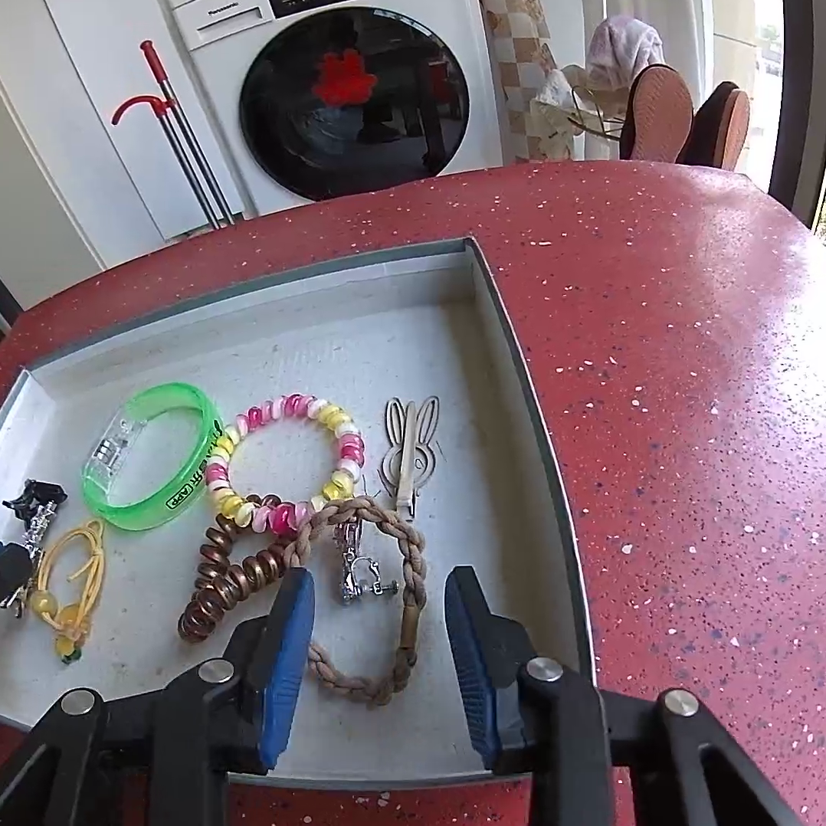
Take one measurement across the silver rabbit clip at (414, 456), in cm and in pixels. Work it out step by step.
Physical size: about 1.9 cm
Endpoints: (385, 454), (436, 459)
Apparent size = sqrt((436 - 385)^2 + (459 - 454)^2) = 51 px
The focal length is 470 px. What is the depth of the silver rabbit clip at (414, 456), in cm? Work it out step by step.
Depth = focal length * physical size / apparent size = 470 * 1.9 / 51 = 17.5 cm
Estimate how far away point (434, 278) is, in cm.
21.3
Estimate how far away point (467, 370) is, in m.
0.194
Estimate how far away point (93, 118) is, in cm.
70.8
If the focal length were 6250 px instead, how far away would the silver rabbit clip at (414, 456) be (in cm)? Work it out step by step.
Depth = focal length * physical size / apparent size = 6250 * 1.9 / 51 = 232.8 cm
